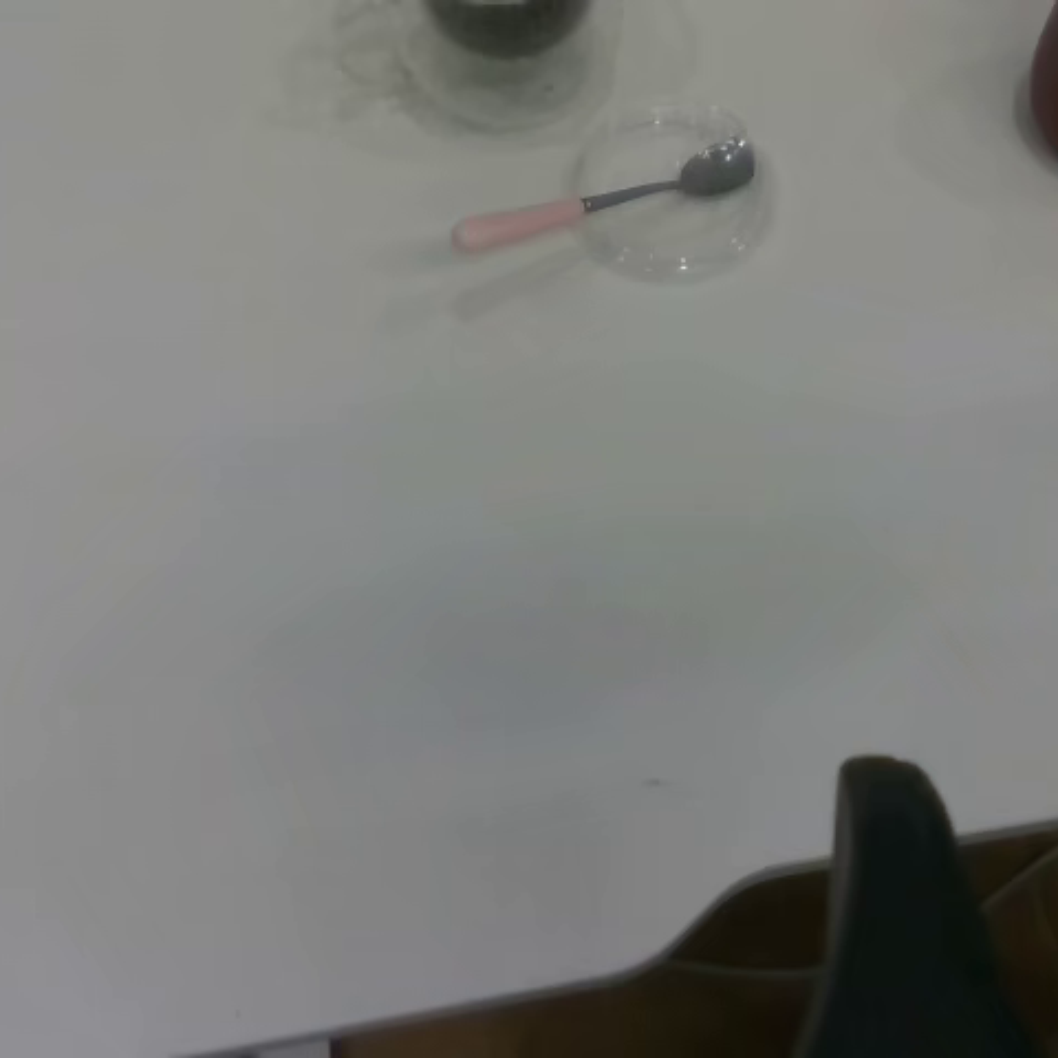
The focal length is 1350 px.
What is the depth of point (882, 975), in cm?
8.8
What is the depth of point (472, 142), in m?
0.59
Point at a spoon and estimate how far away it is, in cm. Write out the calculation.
Position in the image: (719, 170)
Edges: (459, 248), (754, 158)
Size in the image = sqrt((754 - 459)**2 + (248 - 158)**2) = 308 px
Real size ~ 13.1 cm
Depth = focal length * real size / size in the image = 1350 * 13.1 / 308 = 57.4 cm
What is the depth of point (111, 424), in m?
0.53
